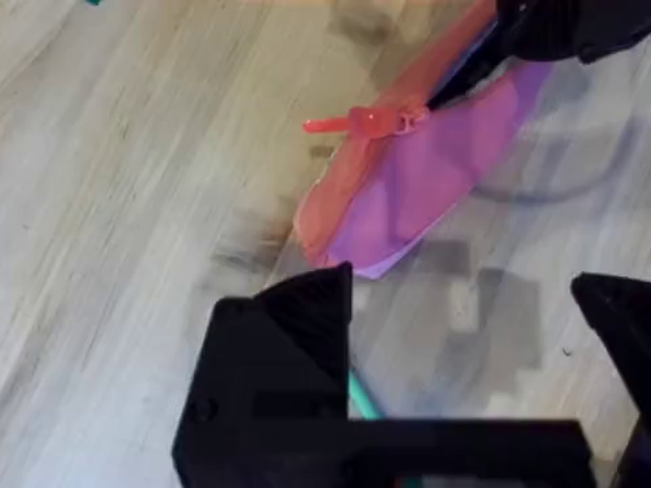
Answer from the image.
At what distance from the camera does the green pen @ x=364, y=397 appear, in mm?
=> Roughly 346 millimetres
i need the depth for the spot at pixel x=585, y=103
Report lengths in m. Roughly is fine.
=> Roughly 0.37 metres
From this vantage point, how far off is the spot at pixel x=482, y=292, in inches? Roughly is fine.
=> Roughly 14 inches
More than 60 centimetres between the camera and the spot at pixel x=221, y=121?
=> No
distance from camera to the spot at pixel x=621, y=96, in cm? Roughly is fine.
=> Roughly 37 centimetres
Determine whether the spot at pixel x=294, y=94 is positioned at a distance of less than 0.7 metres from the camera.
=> Yes
